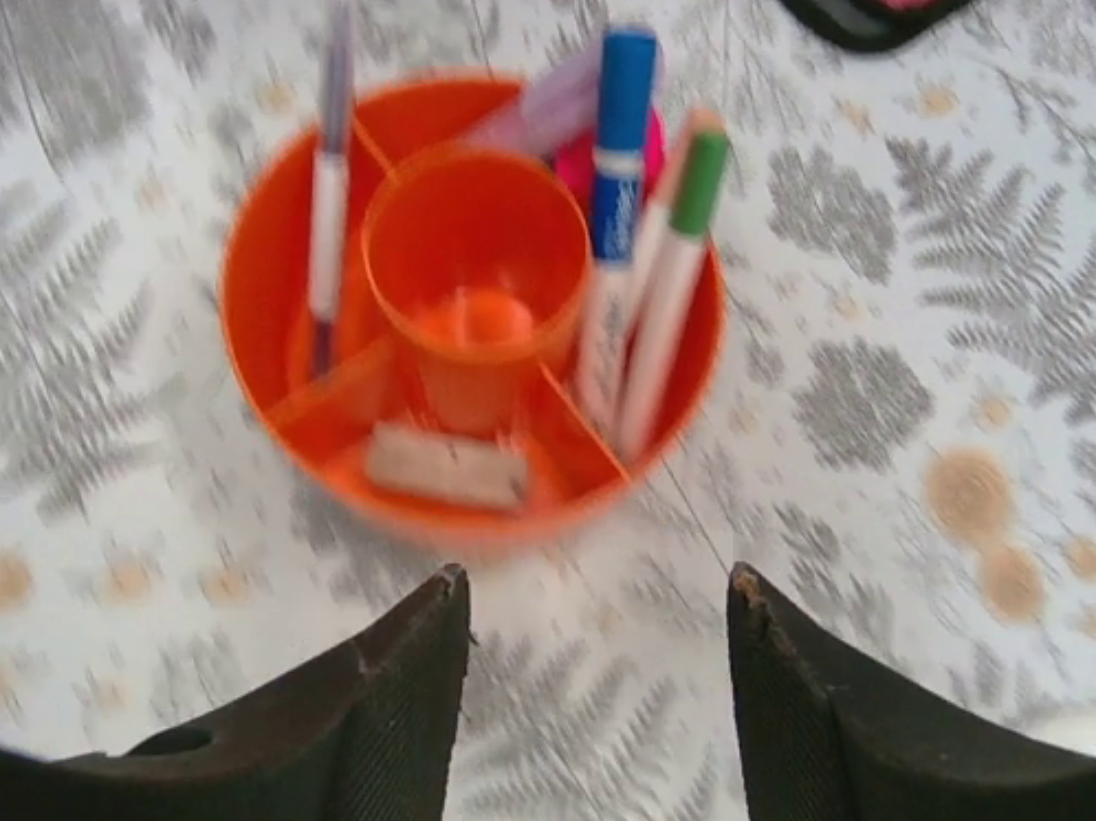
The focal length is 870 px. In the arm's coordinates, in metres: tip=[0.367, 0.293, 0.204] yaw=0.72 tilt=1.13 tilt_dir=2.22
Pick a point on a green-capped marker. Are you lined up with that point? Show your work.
Green-capped marker: pixel (698, 196)
Going straight down, the gripper lands at: (525, 646)
Offset right in the picture ≈ 0.041 m
Offset up in the picture ≈ 0.125 m
Picture right, in the arm's axes = (cos(yaw), sin(yaw)) = (cos(0.72), sin(0.72)) = (0.752, 0.659)
Picture up, in the arm's axes = (-sin(yaw), cos(yaw)) = (-0.659, 0.752)
Move = offset right · picture right + offset up · picture up = 0.041 · (0.752, 0.659) + 0.125 · (-0.659, 0.752) = (-0.052, 0.121) m
Goal = tip + move = (0.367, 0.293) + (-0.052, 0.121) = (0.315, 0.414) m
Distance to move = √((-0.052)² + 0.121²) = 0.132 m
Lined up (within 0.02 m)? 0.132 ≥ 0.02, so no
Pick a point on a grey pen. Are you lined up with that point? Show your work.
Grey pen: pixel (335, 97)
Going straight down, the gripper lands at: (525, 646)
Offset right in the picture ≈ -0.067 m
Offset up in the picture ≈ 0.152 m
Picture right, in the arm's axes = (cos(yaw), sin(yaw)) = (cos(0.72), sin(0.72)) = (0.752, 0.659)
Picture up, in the arm's axes = (-sin(yaw), cos(yaw)) = (-0.659, 0.752)
Move = offset right · picture right + offset up · picture up = -0.067 · (0.752, 0.659) + 0.152 · (-0.659, 0.752) = (-0.151, 0.070) m
Goal = tip + move = (0.367, 0.293) + (-0.151, 0.070) = (0.216, 0.363) m
Distance to move = √((-0.151)² + 0.070²) = 0.166 m
Lined up (within 0.02 m)? 0.166 ≥ 0.02, so no
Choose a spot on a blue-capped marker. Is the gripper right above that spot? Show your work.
Blue-capped marker: pixel (630, 49)
Going straight down, the gripper lands at: (525, 646)
Offset right in the picture ≈ 0.014 m
Offset up in the picture ≈ 0.145 m
Picture right, in the arm's axes = (cos(yaw), sin(yaw)) = (cos(0.72), sin(0.72)) = (0.752, 0.659)
Picture up, in the arm's axes = (-sin(yaw), cos(yaw)) = (-0.659, 0.752)
Move = offset right · picture right + offset up · picture up = 0.014 · (0.752, 0.659) + 0.145 · (-0.659, 0.752) = (-0.085, 0.118) m
Goal = tip + move = (0.367, 0.293) + (-0.085, 0.118) = (0.282, 0.411) m
Distance to move = √((-0.085)² + 0.118²) = 0.145 m
Lined up (within 0.02 m)? 0.145 ≥ 0.02, so no
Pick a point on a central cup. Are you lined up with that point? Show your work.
Central cup: pixel (478, 254)
Going straight down, the gripper lands at: (525, 646)
Offset right in the picture ≈ -0.024 m
Offset up in the picture ≈ 0.125 m
Picture right, in the arm's axes = (cos(yaw), sin(yaw)) = (cos(0.72), sin(0.72)) = (0.752, 0.659)
Picture up, in the arm's axes = (-sin(yaw), cos(yaw)) = (-0.659, 0.752)
Move = offset right · picture right + offset up · picture up = -0.024 · (0.752, 0.659) + 0.125 · (-0.659, 0.752) = (-0.100, 0.078) m
Goal = tip + move = (0.367, 0.293) + (-0.100, 0.078) = (0.267, 0.371) m
Distance to move = √((-0.100)² + 0.078²) = 0.127 m
Lined up (within 0.02 m)? 0.127 ≥ 0.02, so no
